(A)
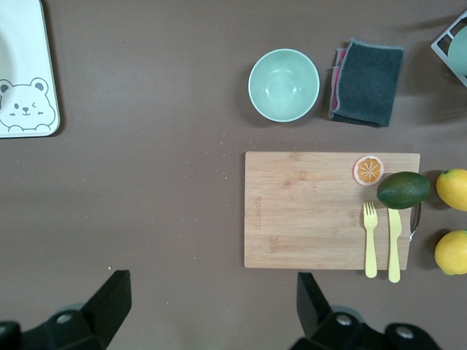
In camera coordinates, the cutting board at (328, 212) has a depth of 55.1 centimeters.
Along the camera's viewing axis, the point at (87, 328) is 10.6 centimeters out.
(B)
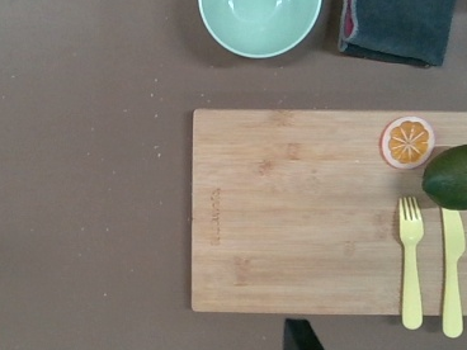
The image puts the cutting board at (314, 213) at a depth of 56.8 centimeters.
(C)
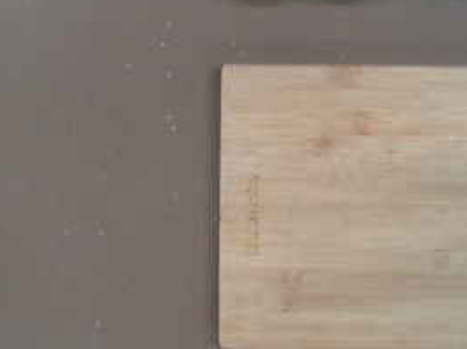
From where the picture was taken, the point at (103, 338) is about 60.3 centimeters away.
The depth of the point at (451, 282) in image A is 57.7 centimeters.
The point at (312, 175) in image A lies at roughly 53.9 centimeters from the camera.
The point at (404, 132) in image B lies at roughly 55.1 centimeters from the camera.
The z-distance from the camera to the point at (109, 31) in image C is 53.9 centimeters.
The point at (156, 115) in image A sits 54.7 centimeters from the camera.
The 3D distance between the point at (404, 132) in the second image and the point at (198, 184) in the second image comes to 22.9 centimeters.
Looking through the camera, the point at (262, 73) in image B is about 54.3 centimeters away.
